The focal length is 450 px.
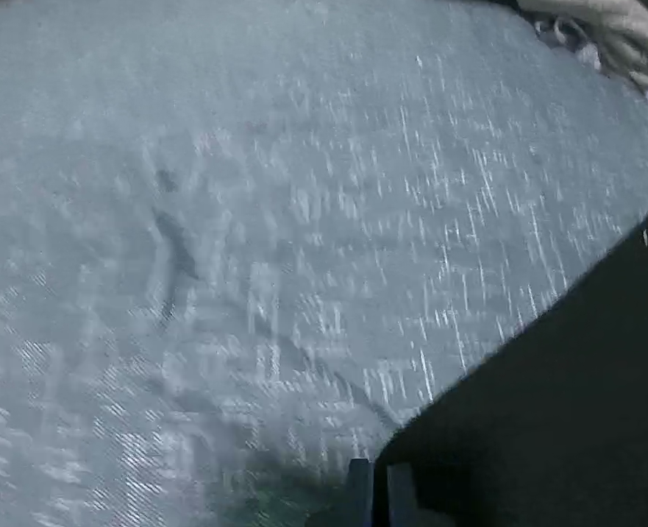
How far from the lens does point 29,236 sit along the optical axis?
0.186 m

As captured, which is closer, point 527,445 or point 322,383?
point 527,445

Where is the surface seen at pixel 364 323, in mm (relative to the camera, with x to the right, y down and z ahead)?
(14, 21, 161)

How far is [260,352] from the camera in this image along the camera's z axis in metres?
0.152

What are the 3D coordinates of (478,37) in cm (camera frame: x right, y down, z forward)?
(11.9, -19.3, 32.8)

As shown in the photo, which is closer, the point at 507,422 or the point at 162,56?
the point at 507,422

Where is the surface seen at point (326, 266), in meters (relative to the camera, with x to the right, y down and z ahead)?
(0.001, 0.001, 0.176)

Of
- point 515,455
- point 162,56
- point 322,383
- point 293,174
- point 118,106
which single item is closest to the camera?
point 515,455

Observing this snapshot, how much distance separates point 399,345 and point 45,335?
13.8 cm

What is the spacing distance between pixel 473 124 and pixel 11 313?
25.2cm

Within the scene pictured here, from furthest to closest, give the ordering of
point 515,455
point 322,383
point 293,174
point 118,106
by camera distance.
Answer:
point 118,106 → point 293,174 → point 322,383 → point 515,455

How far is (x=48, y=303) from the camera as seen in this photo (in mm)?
163

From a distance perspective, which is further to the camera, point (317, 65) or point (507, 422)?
point (317, 65)

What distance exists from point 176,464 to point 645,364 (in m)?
0.173

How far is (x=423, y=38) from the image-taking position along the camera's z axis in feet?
1.029

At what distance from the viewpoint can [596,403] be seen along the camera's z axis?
0.128 metres

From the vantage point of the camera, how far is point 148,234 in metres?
0.184

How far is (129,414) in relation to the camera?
137mm

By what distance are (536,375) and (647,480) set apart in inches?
2.19

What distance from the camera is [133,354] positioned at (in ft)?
0.494

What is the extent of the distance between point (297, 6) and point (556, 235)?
29.1 cm

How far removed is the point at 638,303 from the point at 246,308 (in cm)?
15.9

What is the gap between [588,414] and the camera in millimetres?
127
